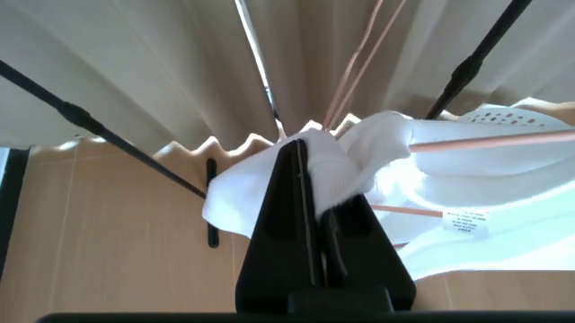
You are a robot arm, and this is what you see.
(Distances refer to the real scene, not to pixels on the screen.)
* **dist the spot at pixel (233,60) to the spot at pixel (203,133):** 19 inches
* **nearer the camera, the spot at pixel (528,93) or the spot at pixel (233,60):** The spot at pixel (233,60)
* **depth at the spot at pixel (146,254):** 47 inches
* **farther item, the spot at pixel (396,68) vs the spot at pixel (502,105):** The spot at pixel (502,105)
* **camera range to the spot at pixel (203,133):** 48 inches
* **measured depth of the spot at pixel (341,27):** 28 inches
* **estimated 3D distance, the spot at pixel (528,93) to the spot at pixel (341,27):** 30 inches
